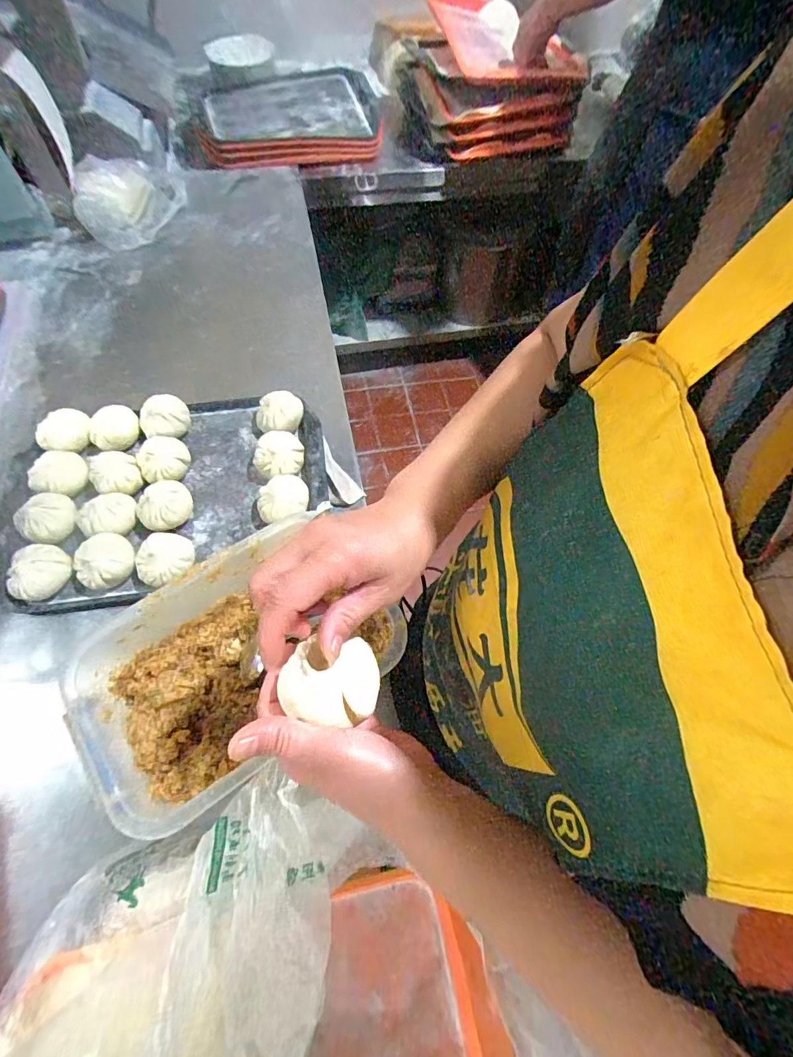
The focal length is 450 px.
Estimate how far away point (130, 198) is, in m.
0.795
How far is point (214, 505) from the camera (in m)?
0.597
